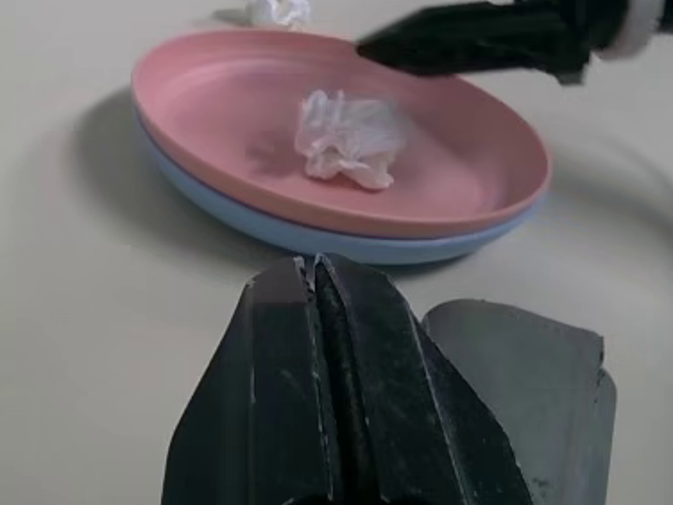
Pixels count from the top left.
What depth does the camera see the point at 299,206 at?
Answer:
~25.0cm
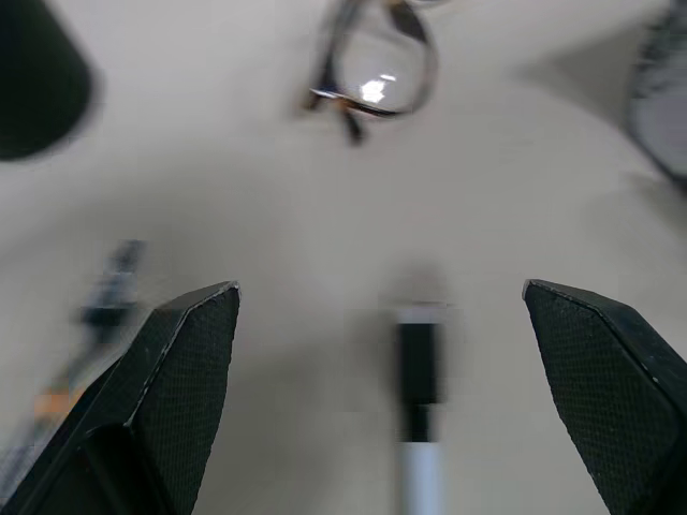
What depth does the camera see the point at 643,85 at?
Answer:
~15.3cm
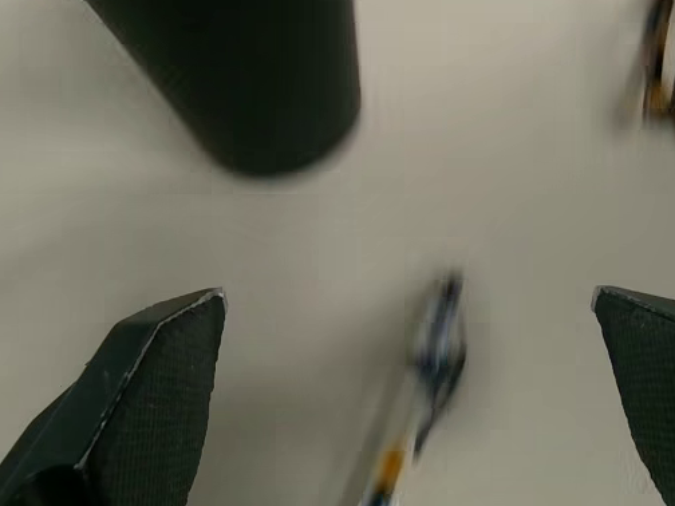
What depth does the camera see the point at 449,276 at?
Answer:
~15.9cm
